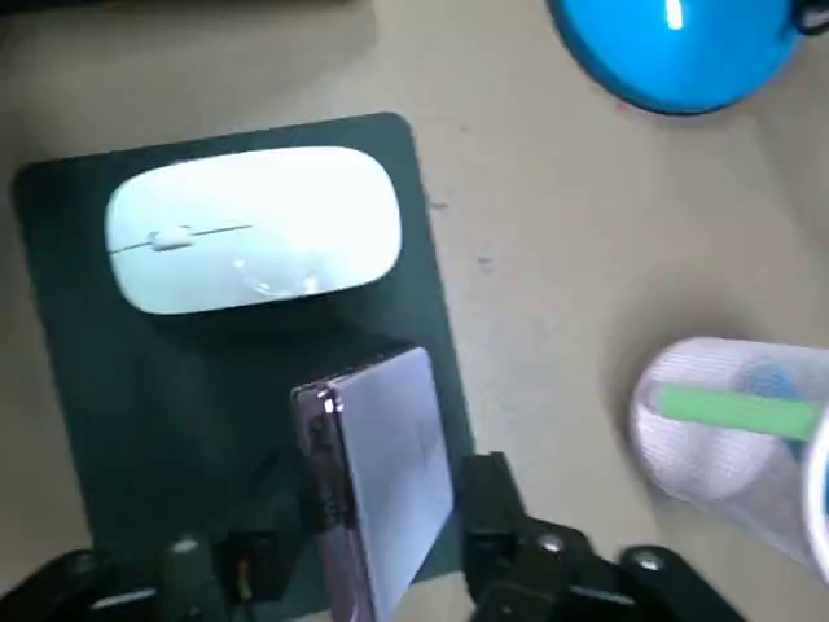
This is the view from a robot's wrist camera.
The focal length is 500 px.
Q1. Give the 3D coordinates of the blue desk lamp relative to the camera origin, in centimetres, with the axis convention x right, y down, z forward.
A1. (12.2, -12.2, 23.5)

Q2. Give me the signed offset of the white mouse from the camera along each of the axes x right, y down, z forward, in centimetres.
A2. (-6.2, -3.3, 18.6)

